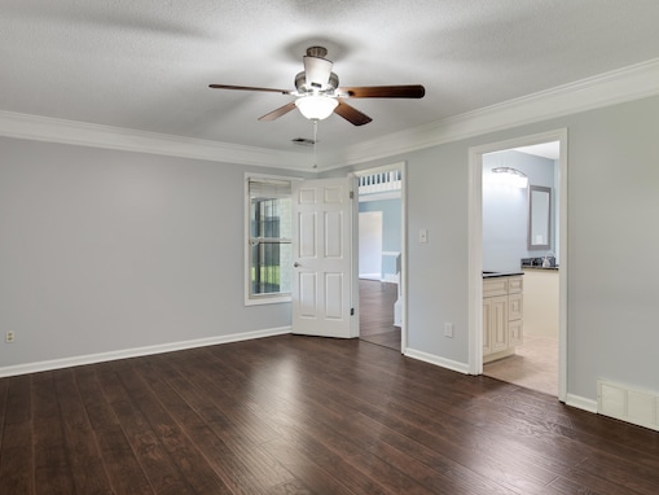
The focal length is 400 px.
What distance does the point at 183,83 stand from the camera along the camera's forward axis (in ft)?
9.59

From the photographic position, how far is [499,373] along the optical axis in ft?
12.8

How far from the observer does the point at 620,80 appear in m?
2.91

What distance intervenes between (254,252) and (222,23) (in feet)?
10.7

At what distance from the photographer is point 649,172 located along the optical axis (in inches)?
111

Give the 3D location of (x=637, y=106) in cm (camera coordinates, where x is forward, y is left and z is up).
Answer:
(288, -208, 95)

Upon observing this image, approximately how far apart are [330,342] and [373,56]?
3320mm

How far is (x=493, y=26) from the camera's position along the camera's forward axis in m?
2.25

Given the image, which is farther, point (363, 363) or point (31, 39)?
point (363, 363)

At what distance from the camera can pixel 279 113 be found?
278cm

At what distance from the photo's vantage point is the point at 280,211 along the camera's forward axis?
17.6ft

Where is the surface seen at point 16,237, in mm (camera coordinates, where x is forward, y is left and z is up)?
(3576, 2908, 89)

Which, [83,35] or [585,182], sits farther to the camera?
[585,182]

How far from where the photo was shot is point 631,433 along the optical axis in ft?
8.89

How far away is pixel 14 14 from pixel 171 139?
2.36 metres

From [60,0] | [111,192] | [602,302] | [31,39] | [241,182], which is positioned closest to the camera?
[60,0]

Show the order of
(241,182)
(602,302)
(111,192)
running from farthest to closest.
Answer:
1. (241,182)
2. (111,192)
3. (602,302)

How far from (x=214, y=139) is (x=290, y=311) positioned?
2.38 metres

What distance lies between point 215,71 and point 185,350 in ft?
10.00

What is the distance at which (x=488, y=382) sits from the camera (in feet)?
11.9

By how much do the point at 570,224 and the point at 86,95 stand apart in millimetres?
3884

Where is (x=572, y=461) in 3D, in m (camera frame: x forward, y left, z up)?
(2.33, -1.36, -1.21)
